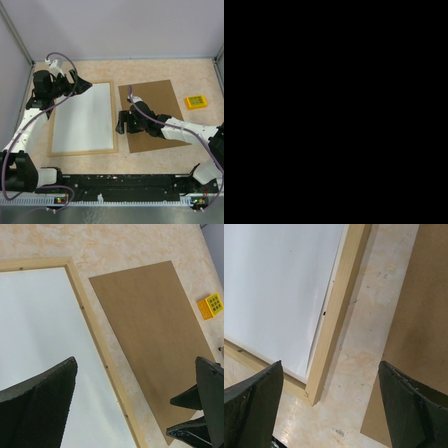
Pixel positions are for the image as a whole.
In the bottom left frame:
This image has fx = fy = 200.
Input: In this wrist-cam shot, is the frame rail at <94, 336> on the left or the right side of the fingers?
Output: I'm going with left.
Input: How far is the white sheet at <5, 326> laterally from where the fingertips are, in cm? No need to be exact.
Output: Approximately 20 centimetres left.
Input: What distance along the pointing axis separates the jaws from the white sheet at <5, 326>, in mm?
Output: I'd say 127 millimetres.
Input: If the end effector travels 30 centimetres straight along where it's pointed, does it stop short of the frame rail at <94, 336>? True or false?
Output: False.
